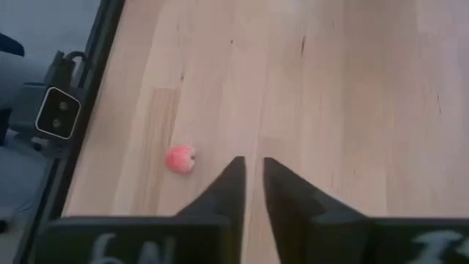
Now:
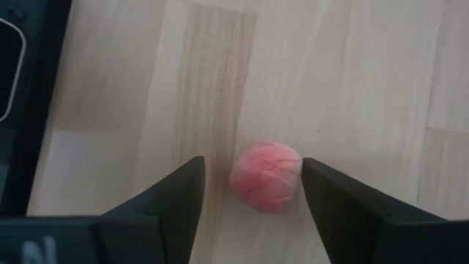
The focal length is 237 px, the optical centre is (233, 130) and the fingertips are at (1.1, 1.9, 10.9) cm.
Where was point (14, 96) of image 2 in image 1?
[74, 128]
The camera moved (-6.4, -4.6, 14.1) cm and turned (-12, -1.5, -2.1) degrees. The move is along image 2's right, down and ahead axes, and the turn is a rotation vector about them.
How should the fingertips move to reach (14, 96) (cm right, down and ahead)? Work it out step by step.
Same point in image 1: (74, 128)
Lens distortion: small
With the camera's turn undone = (74, 128) rotated by (12, 1.5, 2.1) degrees = (80, 72)
Disparity in x = 80 - 14 = 66 px
Pixels from centre = 80 - 233 = -153 px
Depth = (focal length * move right - pixels from centre * move ahead) / disparity = (237 * (-6.4) - (-153) * 14.1) / 66 = (-1516.8 - (-2157.3)) / 66 = 640.5 / 66 = 9.7 cm
Right of the camera = (x - centre x) * depth / focal length = (14 - 233) * 9.7 / 237 = -9.0 cm
Down from the camera = (y - centre y) * depth / focal length = (96 - 130) * 9.7 / 237 = -1.4 cm
From the fingertips = (right, down, depth) - fingertips = (-9.0, -1.4, 9.7) - (1.1, 1.9, 10.9) = (-10.1, -3.3, -1.2) cm
Between the fingers? no
